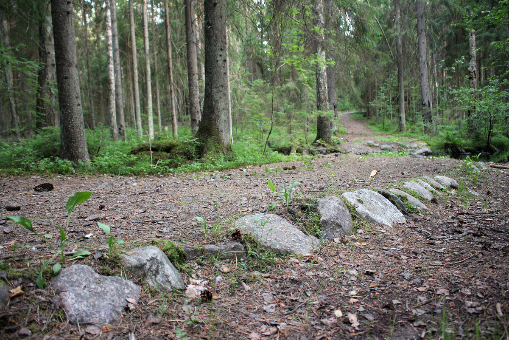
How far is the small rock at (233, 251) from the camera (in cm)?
227.7
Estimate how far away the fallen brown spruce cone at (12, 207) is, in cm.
321.9
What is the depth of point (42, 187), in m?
4.344
